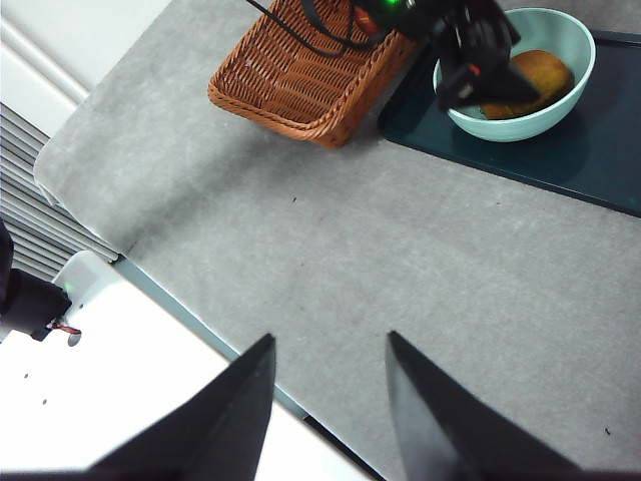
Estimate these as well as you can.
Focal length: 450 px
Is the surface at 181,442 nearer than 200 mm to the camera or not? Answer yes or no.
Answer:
Yes
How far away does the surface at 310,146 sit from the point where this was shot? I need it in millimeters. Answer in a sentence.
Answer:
The distance between the lens and the surface at 310,146 is 488 mm.
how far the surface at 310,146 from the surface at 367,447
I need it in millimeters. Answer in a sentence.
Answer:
Between the surface at 310,146 and the surface at 367,447, the distance is 301 mm.
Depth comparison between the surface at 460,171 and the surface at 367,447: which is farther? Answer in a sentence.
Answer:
Seen from the camera, of the surface at 460,171 and the surface at 367,447 the further one is the surface at 460,171.
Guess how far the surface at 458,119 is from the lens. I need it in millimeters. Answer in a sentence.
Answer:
Seen from the camera, the surface at 458,119 lies at a depth of 359 mm.
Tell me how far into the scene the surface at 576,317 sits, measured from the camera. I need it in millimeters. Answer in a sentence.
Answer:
In this image, the depth of the surface at 576,317 is roughly 314 mm.
